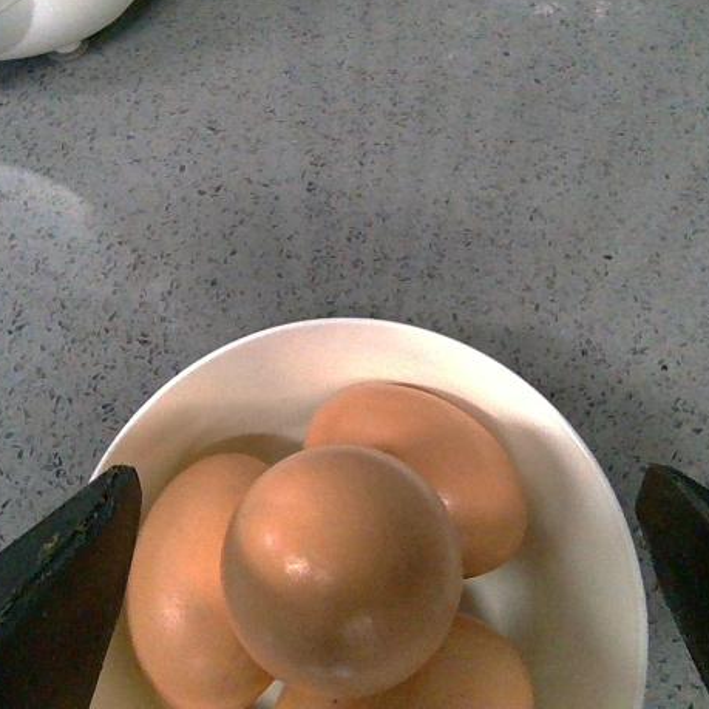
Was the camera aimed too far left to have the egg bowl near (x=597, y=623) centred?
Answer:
Yes
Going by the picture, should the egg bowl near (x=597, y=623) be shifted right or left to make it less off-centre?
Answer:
Left
